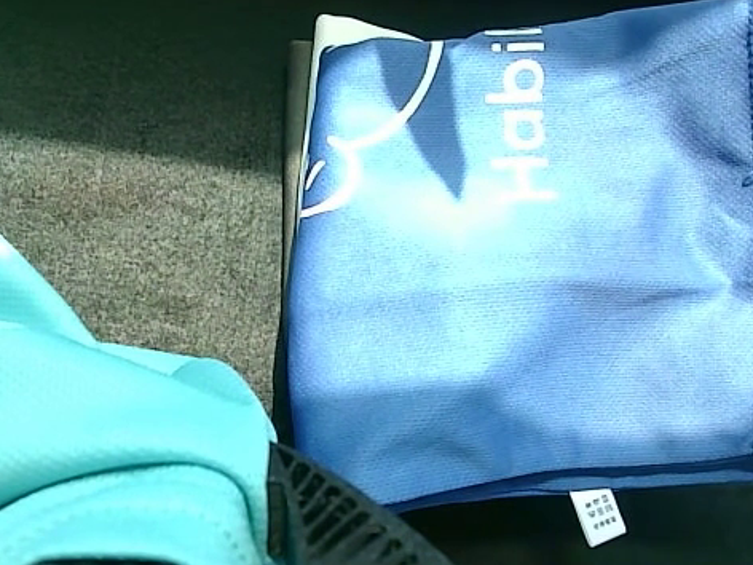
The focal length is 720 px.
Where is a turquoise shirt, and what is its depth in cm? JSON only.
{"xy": [18, 442], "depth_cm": 11.9}
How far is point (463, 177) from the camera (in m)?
0.228
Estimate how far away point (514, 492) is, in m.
0.223
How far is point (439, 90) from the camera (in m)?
0.235
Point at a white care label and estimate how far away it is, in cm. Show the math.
Position in the image: (599, 517)
Endpoints: (580, 521), (617, 507)
Size in pixels = √((617 − 580)² + (521 − 507)²) = 40 px
Physical size ≈ 1.3 cm
Distance = focal length × physical size / size in pixels = 720 × 1.3 / 40 = 23.4 cm
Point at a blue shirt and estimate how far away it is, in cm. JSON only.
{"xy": [543, 267], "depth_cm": 22.0}
